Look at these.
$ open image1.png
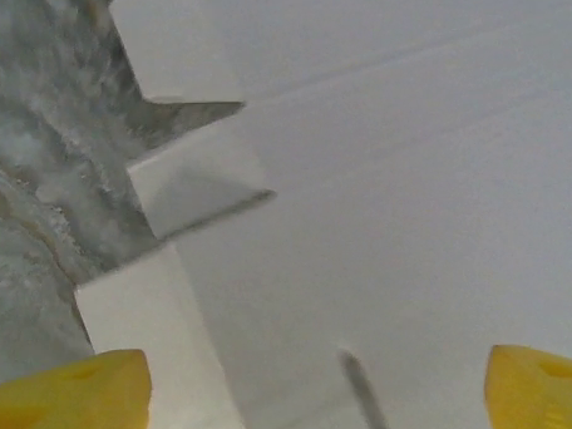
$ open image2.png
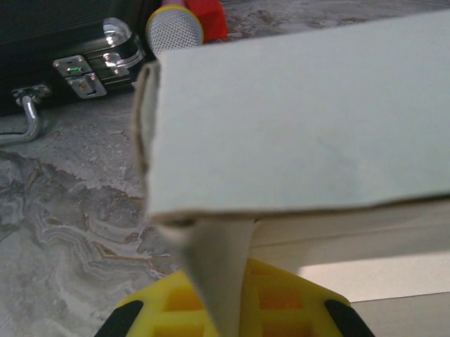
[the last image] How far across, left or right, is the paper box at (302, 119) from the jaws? right 1.1 cm
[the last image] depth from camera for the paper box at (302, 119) 4.4 cm
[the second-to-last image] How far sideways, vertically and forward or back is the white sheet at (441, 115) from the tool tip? right 5.4 cm, up 1.0 cm and forward 13.5 cm
